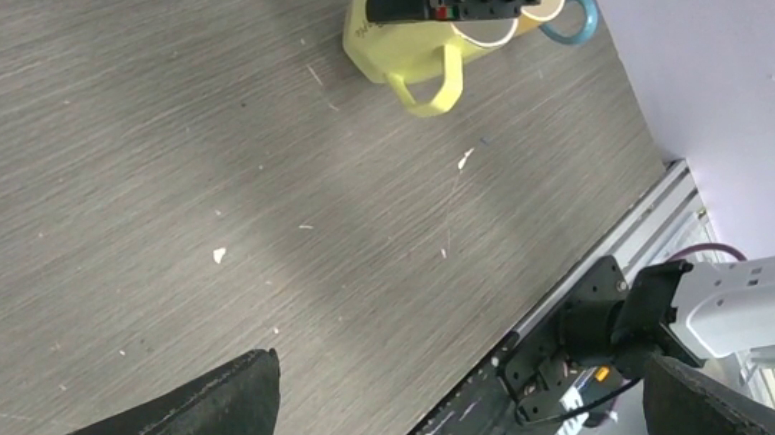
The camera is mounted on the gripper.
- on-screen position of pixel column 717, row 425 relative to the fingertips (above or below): below
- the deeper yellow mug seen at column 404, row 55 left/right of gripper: left
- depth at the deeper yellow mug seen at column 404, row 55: 405 millimetres
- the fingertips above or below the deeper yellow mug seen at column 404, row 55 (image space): below
